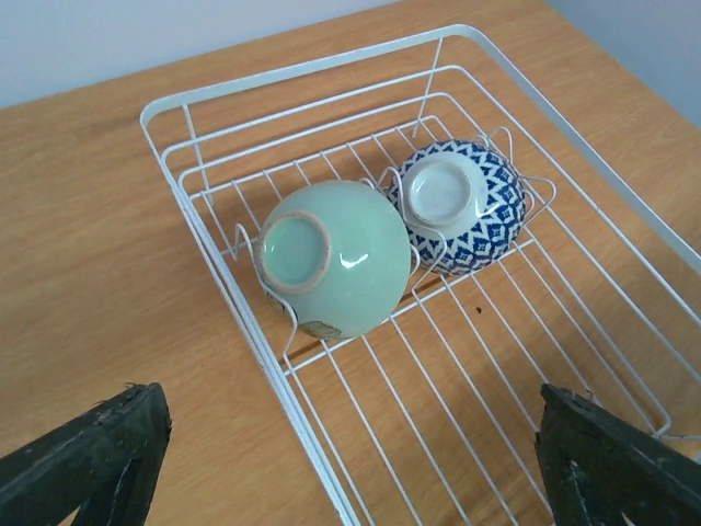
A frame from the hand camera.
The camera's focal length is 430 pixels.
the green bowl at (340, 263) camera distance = 27 centimetres.
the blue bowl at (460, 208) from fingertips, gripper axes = Right by 8 centimetres, then down by 3 centimetres, then forward by 23 centimetres.
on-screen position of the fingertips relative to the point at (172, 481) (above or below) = Above.
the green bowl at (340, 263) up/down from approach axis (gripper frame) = Down by 5 centimetres.
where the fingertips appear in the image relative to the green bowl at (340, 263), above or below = Below.
